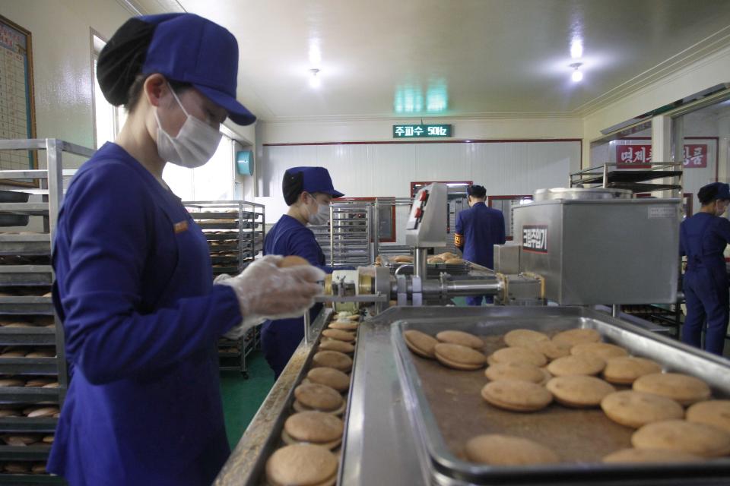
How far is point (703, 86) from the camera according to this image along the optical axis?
508 cm

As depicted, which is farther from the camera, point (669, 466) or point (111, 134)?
point (111, 134)

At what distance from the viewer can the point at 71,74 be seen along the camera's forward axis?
299cm

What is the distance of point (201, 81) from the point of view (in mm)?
906

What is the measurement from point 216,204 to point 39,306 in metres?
2.39

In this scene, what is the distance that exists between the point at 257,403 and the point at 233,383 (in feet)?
1.92

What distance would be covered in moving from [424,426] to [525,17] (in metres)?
4.54

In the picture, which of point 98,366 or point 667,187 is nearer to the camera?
point 98,366

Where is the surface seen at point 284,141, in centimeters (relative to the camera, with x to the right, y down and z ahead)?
(-154, -193, 777)

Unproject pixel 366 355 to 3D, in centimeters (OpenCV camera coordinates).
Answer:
(0, 29, 105)

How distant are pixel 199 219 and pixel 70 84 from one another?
55.3 inches

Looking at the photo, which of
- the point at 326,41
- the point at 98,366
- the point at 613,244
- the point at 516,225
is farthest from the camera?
the point at 326,41

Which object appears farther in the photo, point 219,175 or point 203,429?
point 219,175

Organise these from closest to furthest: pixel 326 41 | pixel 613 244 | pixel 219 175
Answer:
1. pixel 613 244
2. pixel 326 41
3. pixel 219 175

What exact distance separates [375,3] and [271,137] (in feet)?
14.6

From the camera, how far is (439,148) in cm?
766

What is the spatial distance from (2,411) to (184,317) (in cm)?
211

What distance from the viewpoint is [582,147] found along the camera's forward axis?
7688mm

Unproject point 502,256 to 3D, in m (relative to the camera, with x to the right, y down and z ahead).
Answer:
(0.60, 0.06, 1.77)

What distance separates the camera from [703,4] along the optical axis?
389cm

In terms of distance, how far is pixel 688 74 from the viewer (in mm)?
5316

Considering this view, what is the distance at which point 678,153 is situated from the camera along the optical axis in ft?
19.0

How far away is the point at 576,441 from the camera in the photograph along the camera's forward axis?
2.32ft
